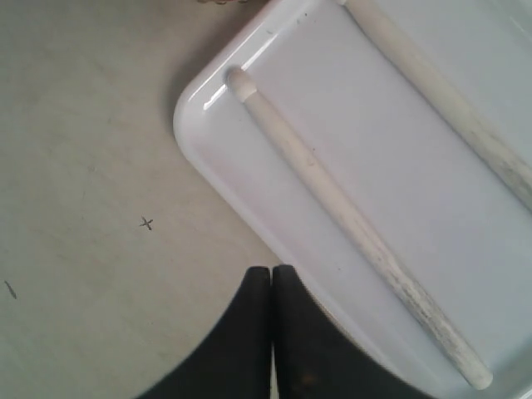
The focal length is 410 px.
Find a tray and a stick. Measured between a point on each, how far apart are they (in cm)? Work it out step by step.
Tray: at (457, 228), depth ≈ 23.9 cm
Stick: at (270, 120), depth ≈ 24.3 cm
Difference across the image ≈ 12.5 cm
Depth difference = 24.3 − 23.9 = 0.4 cm
Distance = √(difference across the image² + depth difference²) = √(12.5² + 0.4²) = 12.5 cm
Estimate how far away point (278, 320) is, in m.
0.096
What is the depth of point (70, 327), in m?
0.274
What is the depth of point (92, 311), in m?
0.271
